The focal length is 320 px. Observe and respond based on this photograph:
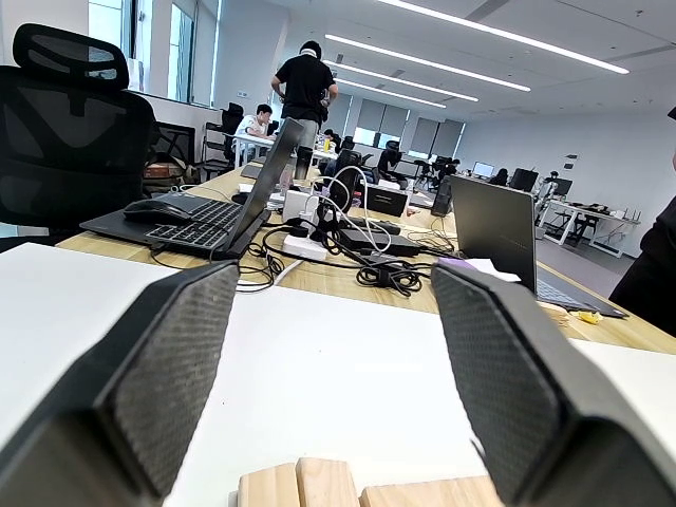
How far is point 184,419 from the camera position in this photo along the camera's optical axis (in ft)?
0.23

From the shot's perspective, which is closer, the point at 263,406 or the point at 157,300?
the point at 157,300

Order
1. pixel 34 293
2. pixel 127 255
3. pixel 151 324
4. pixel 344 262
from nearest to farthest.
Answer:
1. pixel 151 324
2. pixel 34 293
3. pixel 127 255
4. pixel 344 262

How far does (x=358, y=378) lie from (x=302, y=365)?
0.214ft

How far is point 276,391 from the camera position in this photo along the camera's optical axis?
318 mm

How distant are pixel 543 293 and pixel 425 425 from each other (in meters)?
0.66

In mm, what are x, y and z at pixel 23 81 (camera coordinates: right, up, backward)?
(-990, 572, -982)

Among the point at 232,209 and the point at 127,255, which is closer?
the point at 127,255

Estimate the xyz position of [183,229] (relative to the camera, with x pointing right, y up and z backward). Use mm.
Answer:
(-301, 65, -627)

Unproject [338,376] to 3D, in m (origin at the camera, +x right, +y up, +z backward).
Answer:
(0.002, -0.128, -0.360)

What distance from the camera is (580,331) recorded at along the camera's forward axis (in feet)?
2.16

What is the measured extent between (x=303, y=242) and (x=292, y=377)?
0.40 meters

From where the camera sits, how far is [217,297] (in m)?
0.09

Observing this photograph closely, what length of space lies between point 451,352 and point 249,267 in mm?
528

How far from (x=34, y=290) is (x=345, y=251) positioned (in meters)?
0.51

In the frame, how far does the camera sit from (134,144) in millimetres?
1199

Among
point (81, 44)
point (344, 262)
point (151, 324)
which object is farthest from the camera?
point (81, 44)

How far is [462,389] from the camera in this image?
82 mm

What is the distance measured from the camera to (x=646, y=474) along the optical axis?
0.04 m

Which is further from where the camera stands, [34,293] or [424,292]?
[424,292]

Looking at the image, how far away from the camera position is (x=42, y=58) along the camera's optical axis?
0.99 m

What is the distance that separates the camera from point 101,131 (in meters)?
1.13

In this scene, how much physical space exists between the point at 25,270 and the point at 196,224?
298mm
